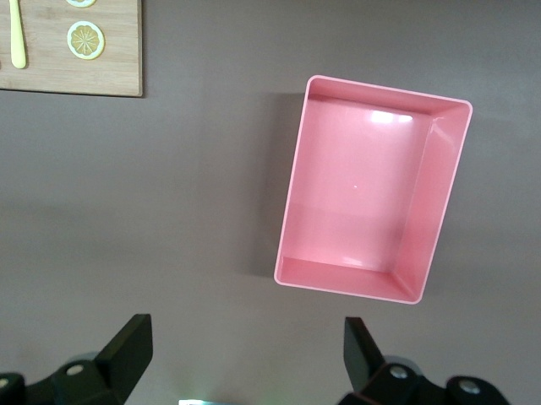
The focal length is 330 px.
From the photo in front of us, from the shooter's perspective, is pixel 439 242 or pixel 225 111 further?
pixel 439 242

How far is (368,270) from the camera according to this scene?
617 mm

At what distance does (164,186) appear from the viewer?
23.37 inches

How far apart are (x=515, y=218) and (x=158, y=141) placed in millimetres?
663

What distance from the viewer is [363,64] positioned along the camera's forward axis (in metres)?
0.548

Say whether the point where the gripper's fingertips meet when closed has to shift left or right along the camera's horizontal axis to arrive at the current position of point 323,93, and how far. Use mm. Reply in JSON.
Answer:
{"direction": "right", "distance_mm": 94}

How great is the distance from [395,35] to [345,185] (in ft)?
0.862

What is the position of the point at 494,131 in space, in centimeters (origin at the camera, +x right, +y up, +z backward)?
(38.9, 12.7, -56.6)

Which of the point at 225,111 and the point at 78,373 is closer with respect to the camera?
the point at 78,373

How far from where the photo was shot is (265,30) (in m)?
0.540

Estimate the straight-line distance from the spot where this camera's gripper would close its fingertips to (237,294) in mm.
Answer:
488

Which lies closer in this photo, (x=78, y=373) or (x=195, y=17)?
(x=78, y=373)

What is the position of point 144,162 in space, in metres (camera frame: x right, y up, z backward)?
(-0.231, 0.074, -0.585)

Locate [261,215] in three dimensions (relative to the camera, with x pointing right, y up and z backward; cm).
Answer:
(-2.0, -2.2, -60.2)

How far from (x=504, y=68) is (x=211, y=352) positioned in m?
0.747

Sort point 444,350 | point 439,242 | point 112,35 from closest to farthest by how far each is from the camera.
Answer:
point 112,35 < point 439,242 < point 444,350

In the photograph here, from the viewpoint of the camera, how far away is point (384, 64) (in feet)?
1.797

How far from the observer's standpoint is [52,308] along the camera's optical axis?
2.111 feet

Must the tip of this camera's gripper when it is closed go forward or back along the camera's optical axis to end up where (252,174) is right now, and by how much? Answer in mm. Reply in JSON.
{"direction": "forward", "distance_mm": 424}

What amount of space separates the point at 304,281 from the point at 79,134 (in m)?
0.469

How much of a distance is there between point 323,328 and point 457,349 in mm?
276

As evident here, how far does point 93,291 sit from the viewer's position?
636 mm

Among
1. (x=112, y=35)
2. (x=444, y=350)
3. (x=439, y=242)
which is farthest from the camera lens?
(x=444, y=350)

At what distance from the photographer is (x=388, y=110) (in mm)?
562

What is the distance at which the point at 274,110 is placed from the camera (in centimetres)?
56.5

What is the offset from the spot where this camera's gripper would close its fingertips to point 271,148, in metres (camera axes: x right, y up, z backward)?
(0.009, 0.158, -0.414)

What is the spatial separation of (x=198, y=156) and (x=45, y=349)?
20.22 inches
